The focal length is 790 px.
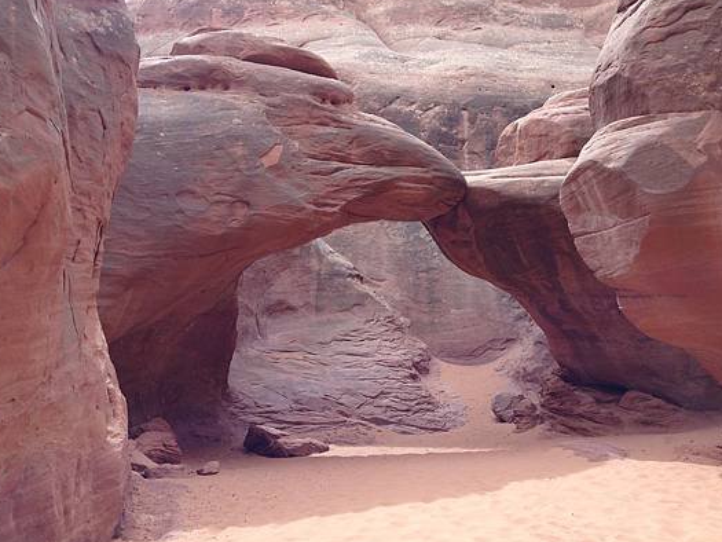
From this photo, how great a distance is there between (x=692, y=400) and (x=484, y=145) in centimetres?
890

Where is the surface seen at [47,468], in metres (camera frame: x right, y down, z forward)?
(-1.80, 1.14, 4.59)

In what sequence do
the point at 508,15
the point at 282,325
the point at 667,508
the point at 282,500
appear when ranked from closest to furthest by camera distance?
the point at 667,508
the point at 282,500
the point at 282,325
the point at 508,15

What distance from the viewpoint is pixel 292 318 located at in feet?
45.9

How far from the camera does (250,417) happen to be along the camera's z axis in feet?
38.2

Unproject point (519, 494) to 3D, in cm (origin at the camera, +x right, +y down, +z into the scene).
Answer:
(127, 180, 639)

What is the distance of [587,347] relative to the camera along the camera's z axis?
1117 centimetres

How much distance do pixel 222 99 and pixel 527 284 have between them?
4.93m

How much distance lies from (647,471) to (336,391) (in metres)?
6.39

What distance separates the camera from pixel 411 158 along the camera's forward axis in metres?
9.86

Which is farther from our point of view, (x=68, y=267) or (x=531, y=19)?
(x=531, y=19)

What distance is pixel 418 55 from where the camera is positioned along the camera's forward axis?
21.2 meters

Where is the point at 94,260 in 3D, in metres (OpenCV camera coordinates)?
(-1.98, -0.08, 5.92)

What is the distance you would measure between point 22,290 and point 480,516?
341cm

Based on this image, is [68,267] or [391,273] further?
[391,273]

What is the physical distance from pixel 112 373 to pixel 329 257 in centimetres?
849

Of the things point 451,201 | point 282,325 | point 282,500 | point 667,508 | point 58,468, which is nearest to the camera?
point 58,468

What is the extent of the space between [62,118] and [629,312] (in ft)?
15.9

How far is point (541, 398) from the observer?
12084 millimetres

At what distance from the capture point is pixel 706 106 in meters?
6.27

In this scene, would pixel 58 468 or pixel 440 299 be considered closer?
pixel 58 468

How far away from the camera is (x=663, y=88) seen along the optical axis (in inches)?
254

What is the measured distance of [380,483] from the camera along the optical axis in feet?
23.5
